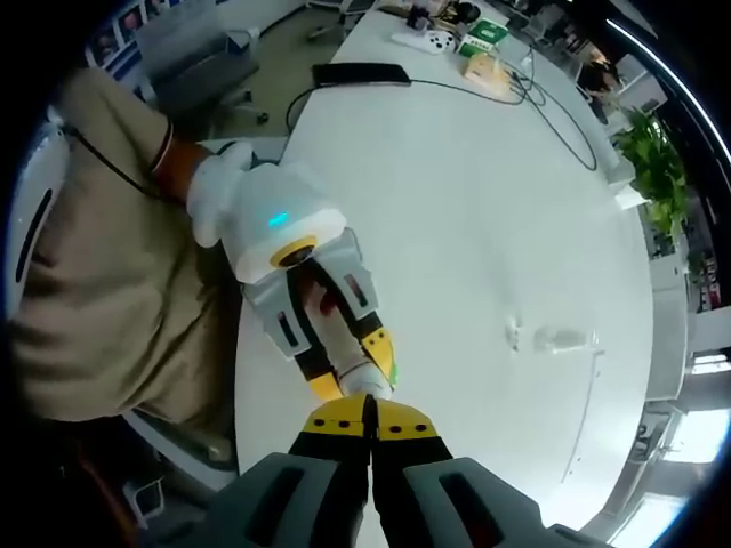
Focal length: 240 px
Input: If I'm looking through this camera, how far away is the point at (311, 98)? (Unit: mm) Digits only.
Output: 274
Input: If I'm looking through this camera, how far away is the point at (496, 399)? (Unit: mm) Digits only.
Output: 248
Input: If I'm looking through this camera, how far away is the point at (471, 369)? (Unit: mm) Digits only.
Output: 248
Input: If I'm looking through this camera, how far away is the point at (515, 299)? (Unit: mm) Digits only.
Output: 276
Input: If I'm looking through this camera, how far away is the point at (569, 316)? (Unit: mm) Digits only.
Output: 297
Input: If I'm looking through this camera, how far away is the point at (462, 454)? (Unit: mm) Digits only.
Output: 227
